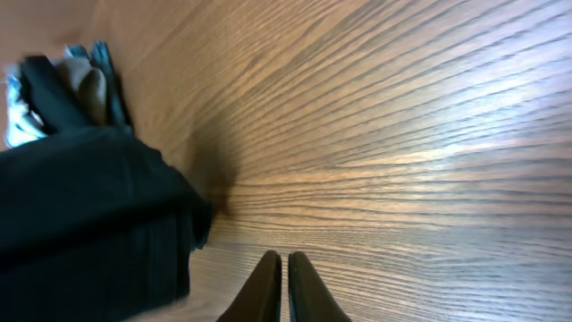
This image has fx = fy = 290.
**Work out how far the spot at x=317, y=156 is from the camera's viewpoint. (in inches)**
10.0 in, roughly.

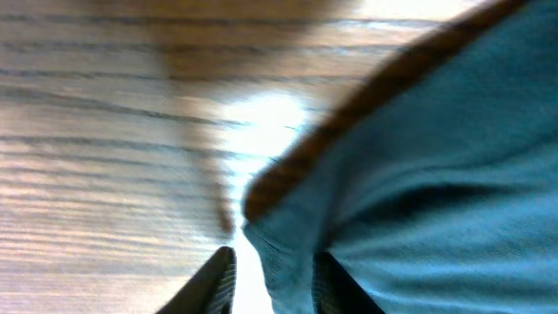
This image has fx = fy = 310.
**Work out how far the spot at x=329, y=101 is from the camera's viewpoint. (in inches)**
2.4 in, roughly.

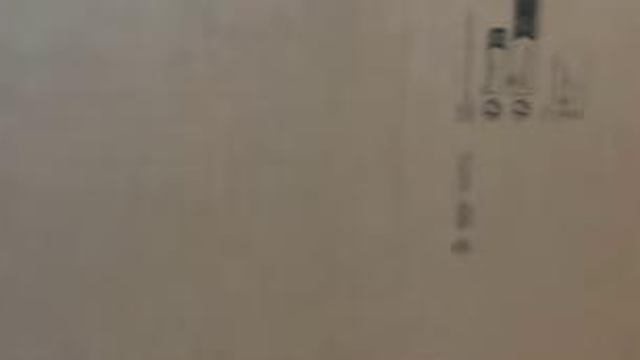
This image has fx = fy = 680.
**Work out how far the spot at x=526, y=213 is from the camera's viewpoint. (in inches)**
19.5 in, roughly.

